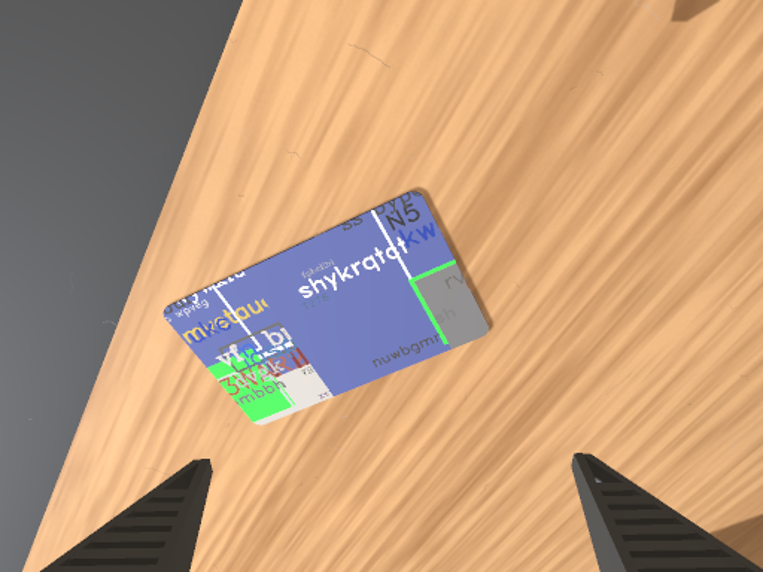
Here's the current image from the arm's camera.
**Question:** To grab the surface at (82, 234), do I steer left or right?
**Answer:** left

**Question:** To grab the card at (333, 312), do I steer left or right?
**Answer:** left

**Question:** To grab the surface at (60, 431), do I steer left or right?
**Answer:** left

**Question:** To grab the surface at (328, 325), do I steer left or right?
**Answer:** left

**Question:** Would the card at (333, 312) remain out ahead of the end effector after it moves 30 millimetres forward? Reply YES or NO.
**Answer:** YES

